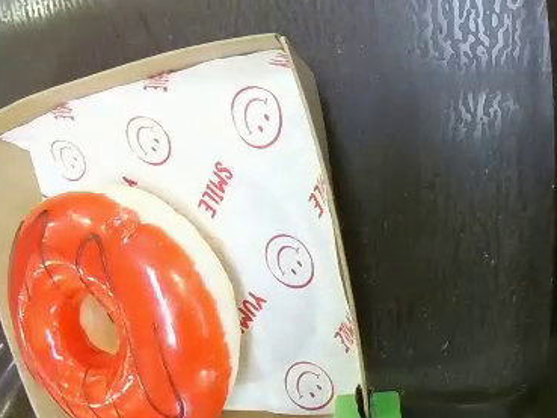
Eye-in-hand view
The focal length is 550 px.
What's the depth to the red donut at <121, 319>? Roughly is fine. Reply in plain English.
The camera is 161 mm from the red donut at <121, 319>.
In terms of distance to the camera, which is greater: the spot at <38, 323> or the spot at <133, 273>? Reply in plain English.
The spot at <38, 323> is further away.
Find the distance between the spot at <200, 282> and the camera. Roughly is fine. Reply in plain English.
About 157 mm from the camera.
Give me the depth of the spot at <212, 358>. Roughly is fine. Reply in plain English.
Depth: 158 mm.
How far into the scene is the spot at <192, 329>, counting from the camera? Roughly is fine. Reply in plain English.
Somewhere near 155 mm.
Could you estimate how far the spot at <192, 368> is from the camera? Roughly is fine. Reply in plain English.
Estimated at 156 mm.
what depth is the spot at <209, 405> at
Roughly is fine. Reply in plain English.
161 mm or so.
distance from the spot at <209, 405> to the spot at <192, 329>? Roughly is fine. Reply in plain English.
Close to 27 mm.
